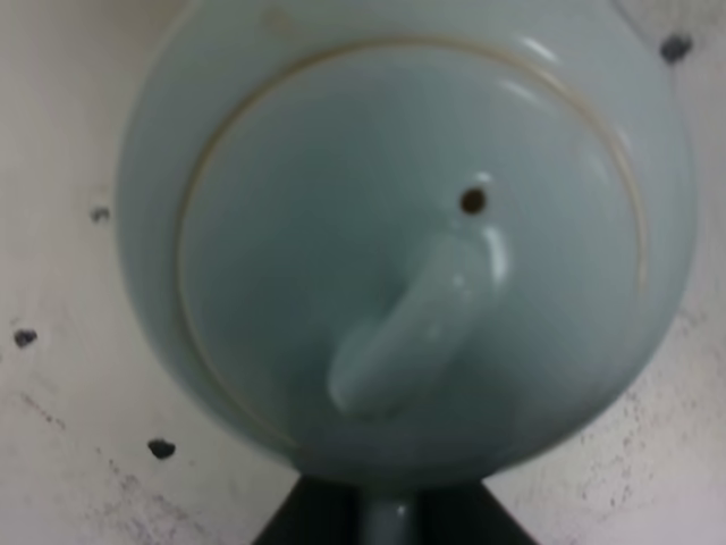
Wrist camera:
The point at <26, 504> vs the point at <708, 307>: is the first one farther from the camera? (yes/no)
yes
distance from the point at <677, 438> to the point at <681, 466>? Round it. Say it as you would aloud.
one centimetre
Checking: how far is the point at <34, 61> from my camera right now? Round it. Say it as you would aloud.
twenty-eight centimetres
